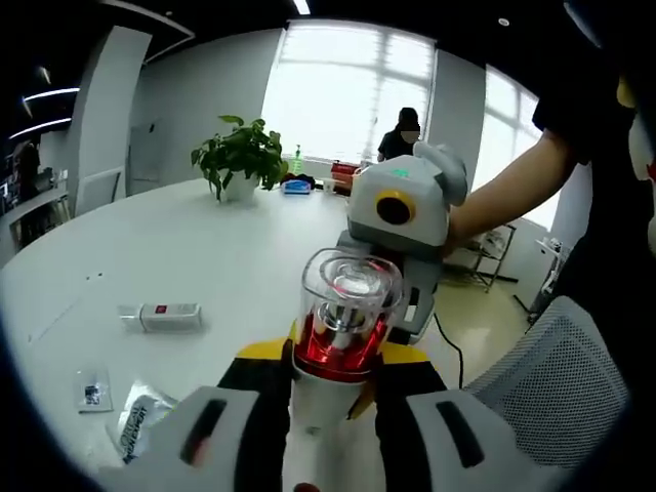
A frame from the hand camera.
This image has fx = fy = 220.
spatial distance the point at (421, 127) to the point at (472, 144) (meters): 0.61
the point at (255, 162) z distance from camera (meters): 0.67
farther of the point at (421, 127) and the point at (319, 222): point at (421, 127)
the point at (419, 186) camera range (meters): 0.12
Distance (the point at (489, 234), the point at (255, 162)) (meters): 2.23
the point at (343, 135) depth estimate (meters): 2.04
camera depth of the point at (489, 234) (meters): 1.83
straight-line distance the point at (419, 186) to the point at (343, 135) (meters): 2.21
